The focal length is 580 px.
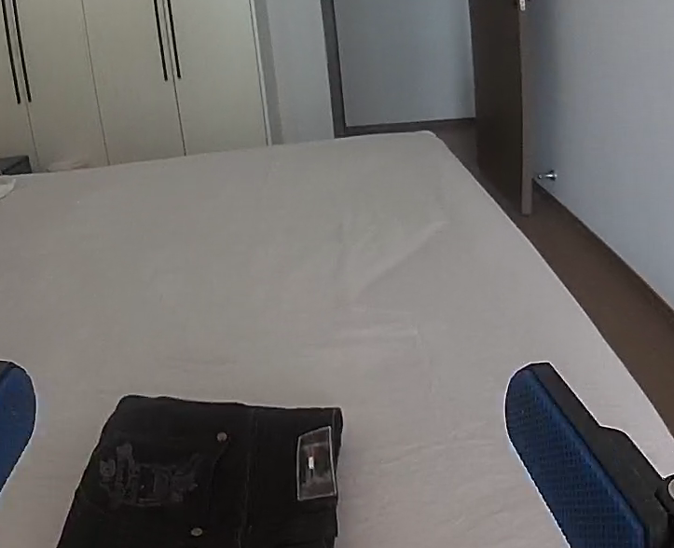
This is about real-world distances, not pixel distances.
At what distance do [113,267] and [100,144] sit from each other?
222.3cm

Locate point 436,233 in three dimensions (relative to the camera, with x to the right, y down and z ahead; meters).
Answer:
(0.218, -0.086, 1.246)

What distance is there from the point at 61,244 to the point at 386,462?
1.029m

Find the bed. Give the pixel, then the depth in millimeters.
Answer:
[285, 273], 1109 millimeters

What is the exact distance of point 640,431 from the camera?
2.092 ft

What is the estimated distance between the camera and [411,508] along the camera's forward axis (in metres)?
0.579

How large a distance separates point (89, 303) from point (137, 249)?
27.3 centimetres

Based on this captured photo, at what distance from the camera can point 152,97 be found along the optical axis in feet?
9.814

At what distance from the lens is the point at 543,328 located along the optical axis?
872 mm

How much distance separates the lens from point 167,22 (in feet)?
9.201

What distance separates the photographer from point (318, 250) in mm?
1210

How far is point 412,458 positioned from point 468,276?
48.7 centimetres

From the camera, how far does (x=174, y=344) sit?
2.913ft

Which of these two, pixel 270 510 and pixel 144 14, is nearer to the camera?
pixel 270 510

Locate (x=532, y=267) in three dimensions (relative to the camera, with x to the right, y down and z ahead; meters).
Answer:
(0.378, -0.008, 1.069)

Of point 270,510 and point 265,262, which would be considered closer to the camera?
point 270,510

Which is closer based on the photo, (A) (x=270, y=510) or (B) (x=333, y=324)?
(A) (x=270, y=510)

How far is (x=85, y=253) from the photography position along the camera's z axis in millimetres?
1255
